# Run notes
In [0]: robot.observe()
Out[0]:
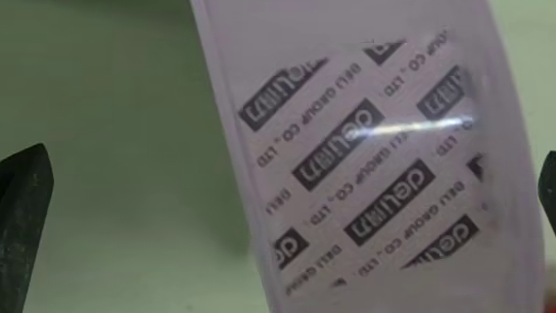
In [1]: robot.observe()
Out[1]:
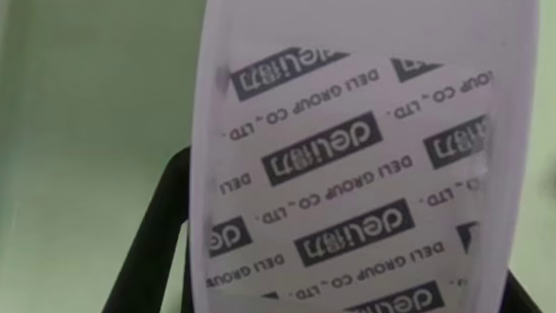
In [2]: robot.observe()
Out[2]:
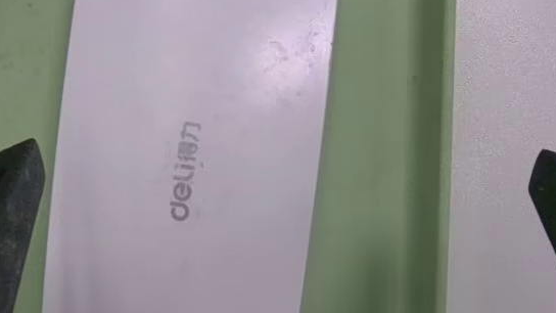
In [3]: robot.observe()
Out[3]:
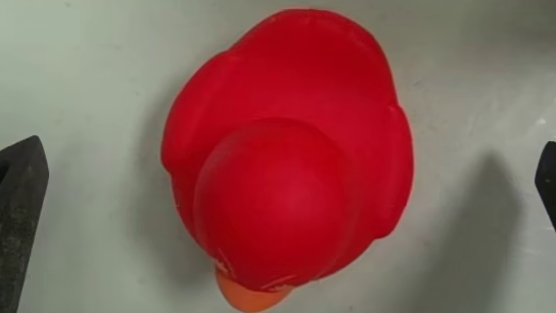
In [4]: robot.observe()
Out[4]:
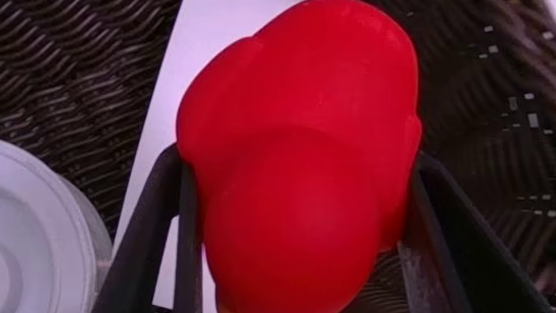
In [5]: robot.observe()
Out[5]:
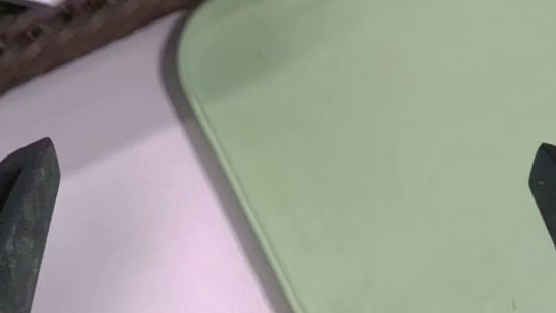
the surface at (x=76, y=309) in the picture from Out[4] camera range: 0.22 m.
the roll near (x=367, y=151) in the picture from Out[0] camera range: 0.09 m.
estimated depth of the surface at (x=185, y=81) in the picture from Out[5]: 0.29 m.
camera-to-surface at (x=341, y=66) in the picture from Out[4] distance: 0.10 m.
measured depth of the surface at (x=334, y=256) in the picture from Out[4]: 0.09 m.
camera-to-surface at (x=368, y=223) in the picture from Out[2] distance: 0.18 m.
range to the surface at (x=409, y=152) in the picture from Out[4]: 0.11 m.
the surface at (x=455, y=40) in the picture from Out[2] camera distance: 0.18 m.
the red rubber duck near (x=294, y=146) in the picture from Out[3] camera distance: 0.10 m.
